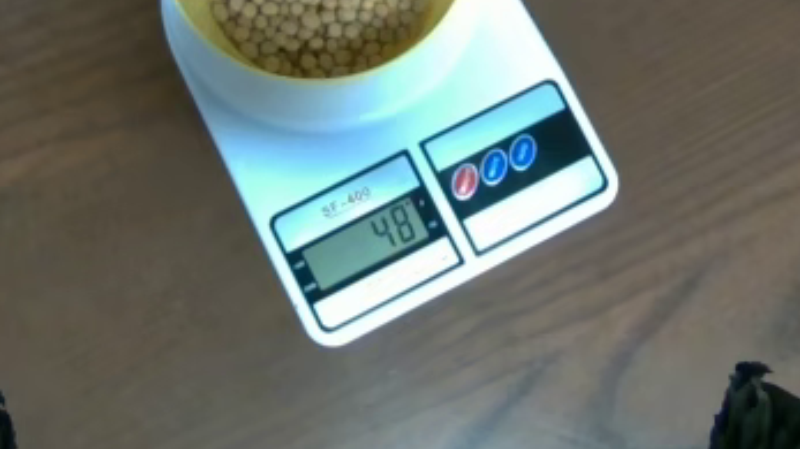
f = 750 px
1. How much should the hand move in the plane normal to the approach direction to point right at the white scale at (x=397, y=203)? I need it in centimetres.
right 1.4 and down 8.7
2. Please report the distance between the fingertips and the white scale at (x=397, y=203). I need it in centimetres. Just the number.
23.0
